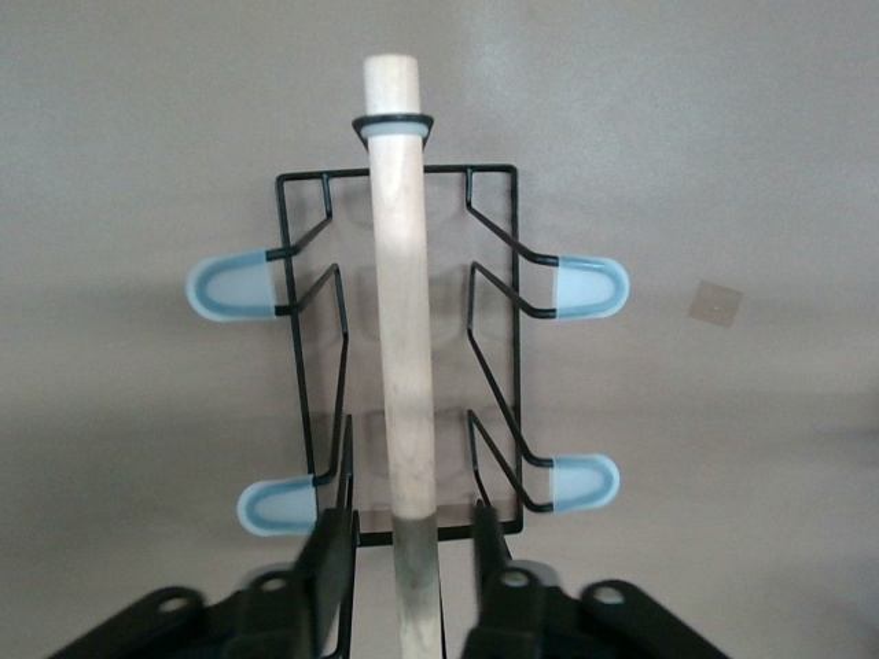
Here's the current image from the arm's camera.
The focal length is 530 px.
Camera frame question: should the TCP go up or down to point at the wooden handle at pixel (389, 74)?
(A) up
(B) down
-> A
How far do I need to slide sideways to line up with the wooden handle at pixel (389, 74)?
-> 4 mm to the left
